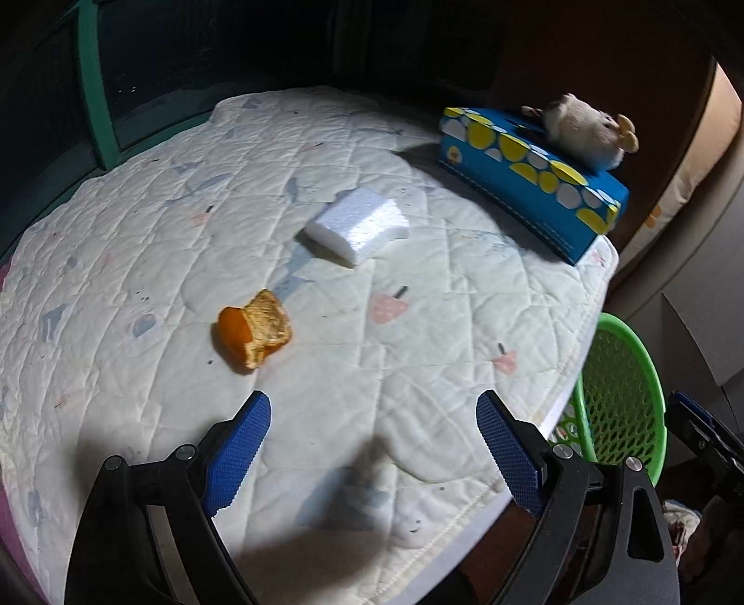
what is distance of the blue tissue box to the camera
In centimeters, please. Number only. 23.1
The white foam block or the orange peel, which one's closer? orange peel
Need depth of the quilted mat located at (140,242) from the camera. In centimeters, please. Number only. 22.1
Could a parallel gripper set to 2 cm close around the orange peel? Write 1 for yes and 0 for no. 0
